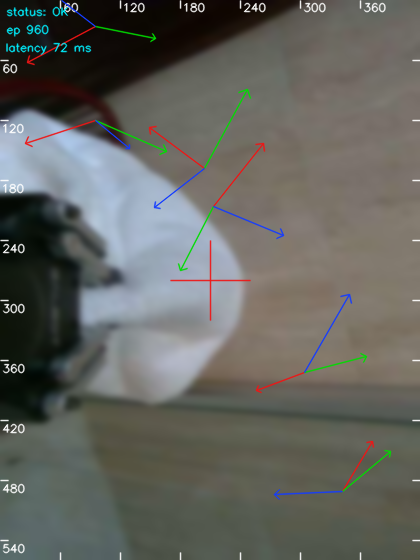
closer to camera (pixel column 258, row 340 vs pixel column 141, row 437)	pixel column 258, row 340
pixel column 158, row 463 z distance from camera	549 mm
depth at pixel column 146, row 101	446 mm
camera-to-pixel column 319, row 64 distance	357 mm
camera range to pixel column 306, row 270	410 mm
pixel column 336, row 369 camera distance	422 mm
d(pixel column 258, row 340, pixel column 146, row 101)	401 mm
